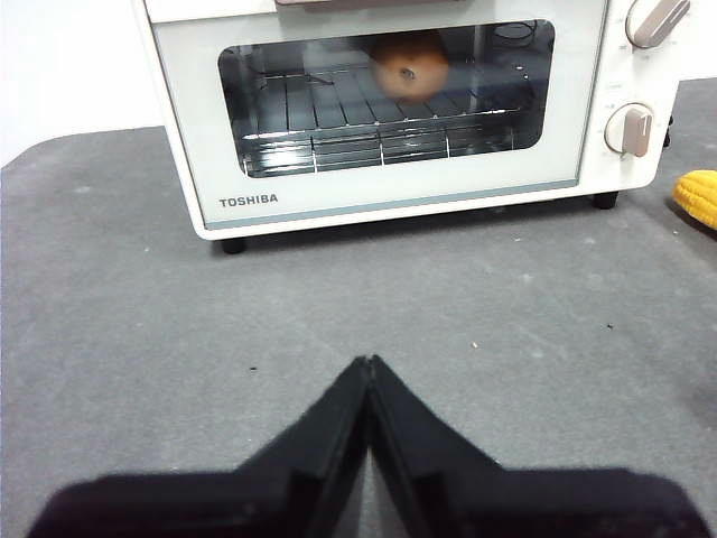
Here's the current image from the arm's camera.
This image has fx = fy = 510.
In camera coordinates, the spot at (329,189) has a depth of 377mm.
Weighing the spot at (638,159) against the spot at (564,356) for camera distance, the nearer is the spot at (564,356).
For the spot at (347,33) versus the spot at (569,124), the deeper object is the spot at (569,124).
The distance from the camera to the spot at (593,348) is 299mm.
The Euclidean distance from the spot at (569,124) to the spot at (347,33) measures 175mm.
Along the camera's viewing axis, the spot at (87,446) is 261mm out.
